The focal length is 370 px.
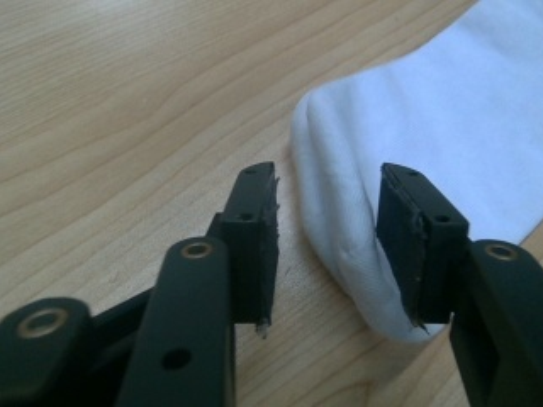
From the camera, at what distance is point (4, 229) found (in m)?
0.130

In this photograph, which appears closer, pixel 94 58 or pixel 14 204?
pixel 14 204

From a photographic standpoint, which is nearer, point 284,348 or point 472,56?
point 284,348

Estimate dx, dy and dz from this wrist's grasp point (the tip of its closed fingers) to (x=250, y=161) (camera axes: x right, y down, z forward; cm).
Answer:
(-2.8, -1.8, 3.1)

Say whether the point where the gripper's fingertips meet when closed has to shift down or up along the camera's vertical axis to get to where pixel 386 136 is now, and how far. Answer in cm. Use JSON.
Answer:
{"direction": "up", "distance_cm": 2.7}

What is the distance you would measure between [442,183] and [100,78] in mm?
140

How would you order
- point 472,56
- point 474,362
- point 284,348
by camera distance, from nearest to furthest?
point 474,362, point 284,348, point 472,56

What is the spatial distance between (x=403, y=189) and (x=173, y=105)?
100mm

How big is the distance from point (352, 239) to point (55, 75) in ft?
0.448

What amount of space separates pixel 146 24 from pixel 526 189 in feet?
0.570

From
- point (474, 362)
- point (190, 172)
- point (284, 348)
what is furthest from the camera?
point (190, 172)

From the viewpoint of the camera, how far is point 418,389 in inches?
4.38

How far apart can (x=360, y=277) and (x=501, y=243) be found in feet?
0.115

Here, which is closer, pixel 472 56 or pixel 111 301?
pixel 111 301

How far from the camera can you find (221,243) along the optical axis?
0.254ft

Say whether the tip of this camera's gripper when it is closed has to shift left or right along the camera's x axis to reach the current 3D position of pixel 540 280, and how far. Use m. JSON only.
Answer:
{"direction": "right", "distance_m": 0.028}

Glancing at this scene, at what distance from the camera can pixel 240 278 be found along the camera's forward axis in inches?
3.22

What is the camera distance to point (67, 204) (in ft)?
0.438

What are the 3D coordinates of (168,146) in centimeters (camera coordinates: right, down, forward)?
(-3.8, -2.1, 14.3)

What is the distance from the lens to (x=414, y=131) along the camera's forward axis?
138mm

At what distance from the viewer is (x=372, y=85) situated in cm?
14.2

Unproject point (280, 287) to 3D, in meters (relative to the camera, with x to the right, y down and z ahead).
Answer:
(0.003, 0.028, 0.123)

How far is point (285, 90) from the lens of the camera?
154mm

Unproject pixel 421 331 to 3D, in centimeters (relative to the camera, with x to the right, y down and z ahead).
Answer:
(4.5, 3.8, 10.6)

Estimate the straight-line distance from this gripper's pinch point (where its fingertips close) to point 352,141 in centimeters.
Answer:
2.8

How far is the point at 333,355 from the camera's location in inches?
4.54
